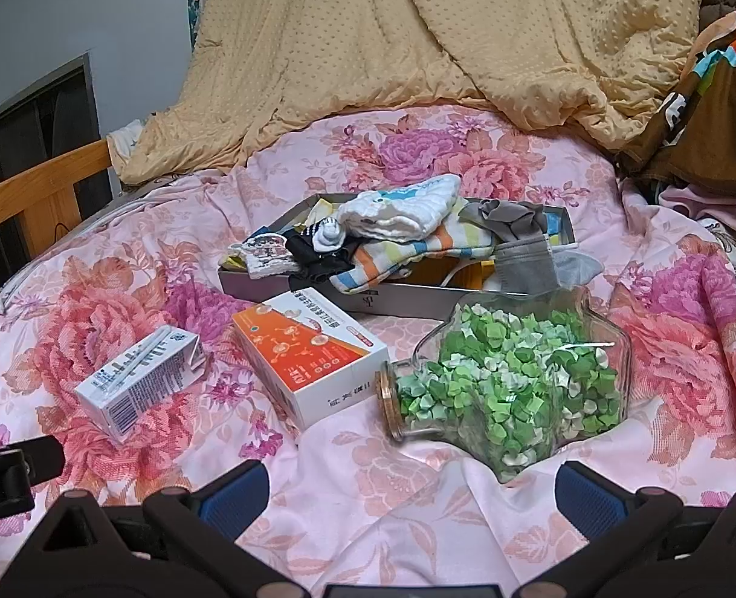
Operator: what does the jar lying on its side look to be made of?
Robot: It looks like clear glass.
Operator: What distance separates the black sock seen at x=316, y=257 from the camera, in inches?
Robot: 15.8 inches
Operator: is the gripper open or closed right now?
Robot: It's open, with a wide gap between the two jaws.
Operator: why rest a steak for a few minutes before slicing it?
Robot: Resting lets the juices settle, so less runs out when you cut it.
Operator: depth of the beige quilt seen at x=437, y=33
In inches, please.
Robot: 30.2 inches
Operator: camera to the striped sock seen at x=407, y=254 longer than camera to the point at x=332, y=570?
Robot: yes
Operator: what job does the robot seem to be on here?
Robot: Probably tidying items on a bed
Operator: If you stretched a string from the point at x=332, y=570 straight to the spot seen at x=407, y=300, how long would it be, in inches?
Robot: 9.3 inches
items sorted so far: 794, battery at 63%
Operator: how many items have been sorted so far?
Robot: 794 items have been sorted so far.
